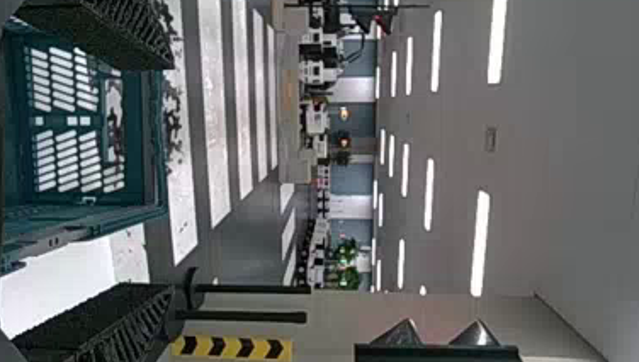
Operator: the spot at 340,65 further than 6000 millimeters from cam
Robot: yes
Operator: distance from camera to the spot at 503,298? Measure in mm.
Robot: 2980 millimeters
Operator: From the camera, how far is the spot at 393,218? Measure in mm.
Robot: 9943 millimeters
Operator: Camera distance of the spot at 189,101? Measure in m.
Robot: 2.643 meters
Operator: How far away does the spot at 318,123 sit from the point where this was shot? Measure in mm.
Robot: 9155 millimeters
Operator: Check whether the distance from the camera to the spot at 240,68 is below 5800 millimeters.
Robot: yes
